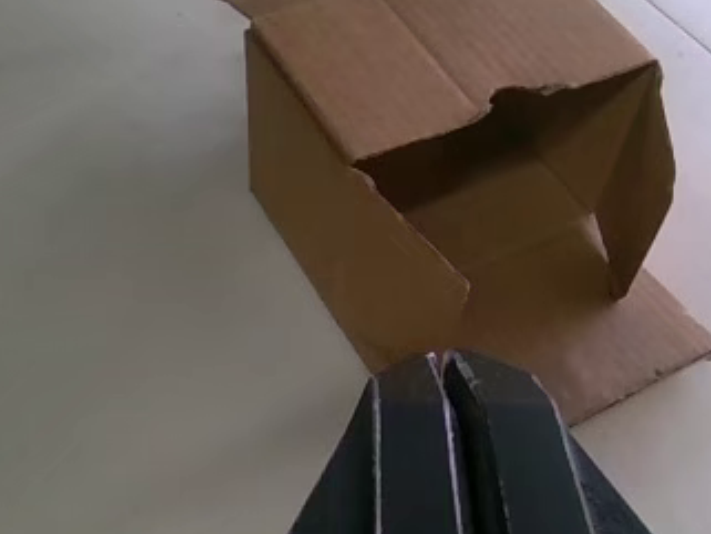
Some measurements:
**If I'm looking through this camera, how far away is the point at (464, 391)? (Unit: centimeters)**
Roughly 8.2 centimeters.

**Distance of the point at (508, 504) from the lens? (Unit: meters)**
Estimated at 0.066 meters.

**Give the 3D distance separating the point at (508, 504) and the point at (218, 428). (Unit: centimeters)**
~18.9 centimeters

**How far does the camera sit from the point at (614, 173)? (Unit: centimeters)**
I'd estimate 28.2 centimeters.

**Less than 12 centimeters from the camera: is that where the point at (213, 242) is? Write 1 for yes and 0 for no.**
0

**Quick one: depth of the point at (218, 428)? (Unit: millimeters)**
Looks like 246 millimeters.

